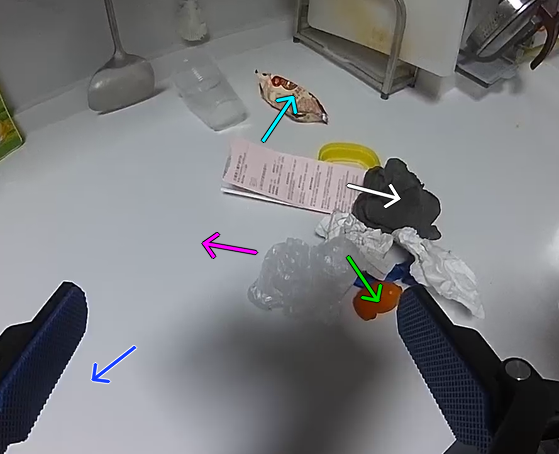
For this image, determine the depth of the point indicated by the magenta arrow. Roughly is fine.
Around 0.37 meters
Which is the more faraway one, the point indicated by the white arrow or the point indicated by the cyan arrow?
The point indicated by the cyan arrow
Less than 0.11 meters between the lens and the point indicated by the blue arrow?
Nope
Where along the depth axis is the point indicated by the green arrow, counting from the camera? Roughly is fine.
Around 0.32 meters
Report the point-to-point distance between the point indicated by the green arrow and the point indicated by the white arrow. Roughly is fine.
Around 0.11 meters
